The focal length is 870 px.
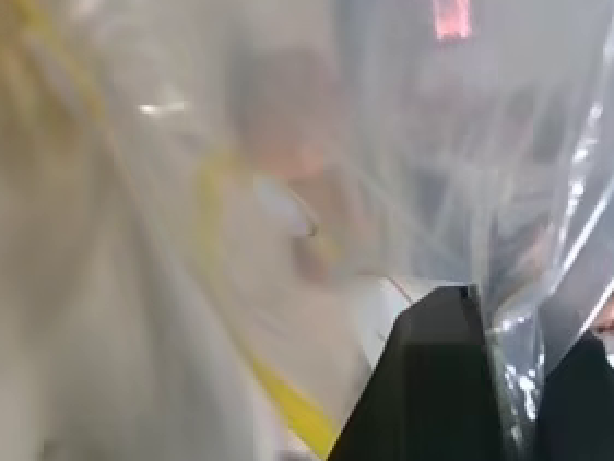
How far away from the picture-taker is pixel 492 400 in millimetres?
69

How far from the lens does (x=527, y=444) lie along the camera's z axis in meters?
0.067

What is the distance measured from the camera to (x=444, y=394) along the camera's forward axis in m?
0.069

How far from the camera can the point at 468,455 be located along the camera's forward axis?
0.211 ft

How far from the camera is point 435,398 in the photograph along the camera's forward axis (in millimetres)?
69

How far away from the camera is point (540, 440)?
66 millimetres

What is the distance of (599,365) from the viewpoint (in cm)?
7.1
